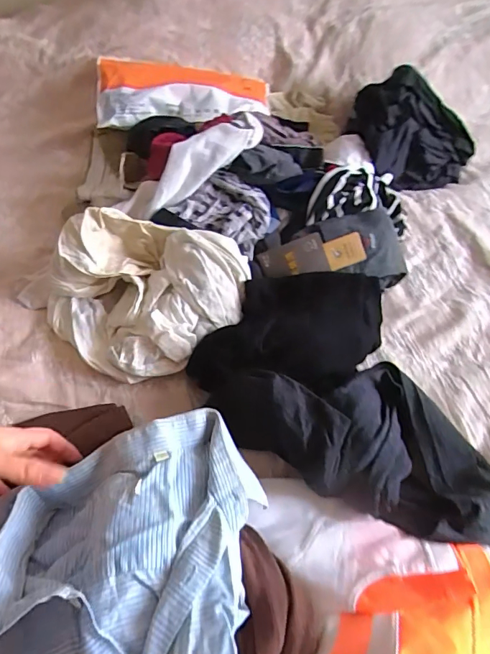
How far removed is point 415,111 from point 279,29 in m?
0.285

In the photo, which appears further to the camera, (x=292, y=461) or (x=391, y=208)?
(x=391, y=208)

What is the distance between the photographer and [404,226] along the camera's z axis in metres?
0.593

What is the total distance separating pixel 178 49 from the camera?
730 millimetres

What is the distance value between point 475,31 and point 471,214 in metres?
0.390

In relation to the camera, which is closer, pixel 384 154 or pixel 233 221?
pixel 233 221

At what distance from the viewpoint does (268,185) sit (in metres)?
0.569

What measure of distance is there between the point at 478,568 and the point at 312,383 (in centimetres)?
21.0

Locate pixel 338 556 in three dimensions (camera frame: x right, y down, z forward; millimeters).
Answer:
(79, 195, 366)

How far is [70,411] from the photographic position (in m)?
0.481

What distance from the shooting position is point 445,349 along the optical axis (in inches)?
21.85

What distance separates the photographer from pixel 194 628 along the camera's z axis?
276 mm

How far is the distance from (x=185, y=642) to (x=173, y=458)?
13.5 centimetres

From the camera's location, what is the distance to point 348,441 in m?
0.424

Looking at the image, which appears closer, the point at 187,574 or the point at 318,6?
the point at 187,574

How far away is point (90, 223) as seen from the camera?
49.4 cm

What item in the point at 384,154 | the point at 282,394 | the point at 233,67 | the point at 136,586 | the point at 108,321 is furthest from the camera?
the point at 233,67

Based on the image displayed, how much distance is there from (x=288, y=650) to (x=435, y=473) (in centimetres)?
21.8

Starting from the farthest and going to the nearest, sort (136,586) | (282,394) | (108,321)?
(108,321) → (282,394) → (136,586)

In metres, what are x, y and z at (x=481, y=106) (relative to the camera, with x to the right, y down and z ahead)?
(0.428, -0.399, 0.783)

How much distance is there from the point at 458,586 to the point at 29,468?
0.341 meters

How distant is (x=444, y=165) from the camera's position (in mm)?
690

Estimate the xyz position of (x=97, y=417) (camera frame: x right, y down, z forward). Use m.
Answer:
(-0.164, 0.101, 0.480)
